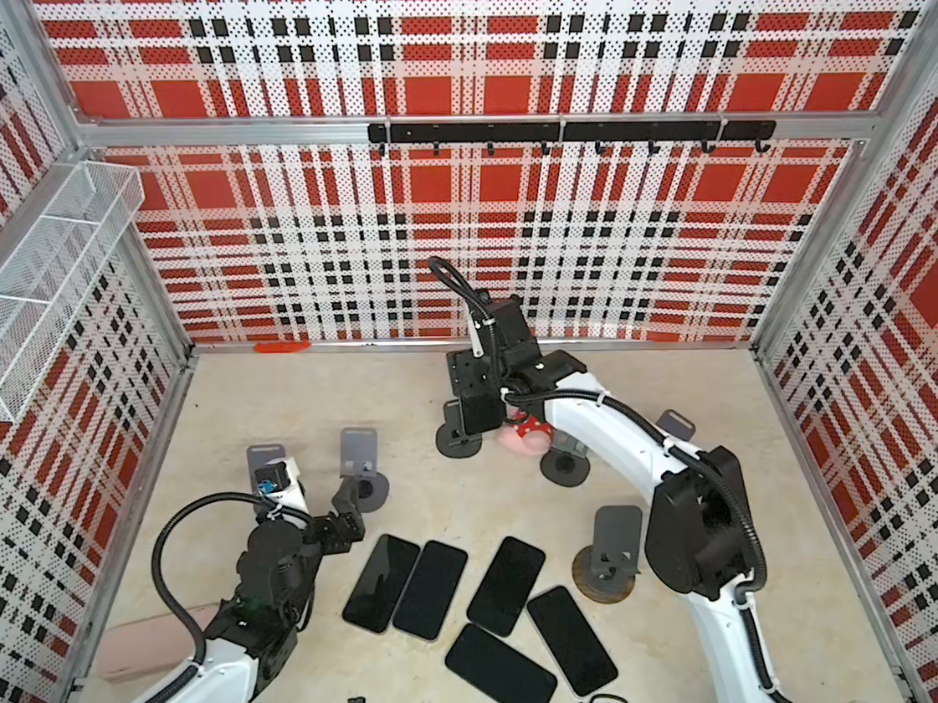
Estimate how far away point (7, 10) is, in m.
0.771
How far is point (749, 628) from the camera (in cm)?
61.9
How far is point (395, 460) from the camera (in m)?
1.061
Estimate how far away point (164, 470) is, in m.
1.062
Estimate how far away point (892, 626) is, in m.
0.921
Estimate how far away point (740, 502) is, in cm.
59.9
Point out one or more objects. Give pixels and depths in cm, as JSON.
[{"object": "black hook rail", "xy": [434, 134], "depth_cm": 89.4}]
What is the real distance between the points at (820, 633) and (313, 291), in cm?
101.7
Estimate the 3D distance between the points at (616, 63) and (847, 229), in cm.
49.4
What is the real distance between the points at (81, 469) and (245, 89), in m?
0.622
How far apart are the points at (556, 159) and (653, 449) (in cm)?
57.2
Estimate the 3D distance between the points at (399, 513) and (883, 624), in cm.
75.5
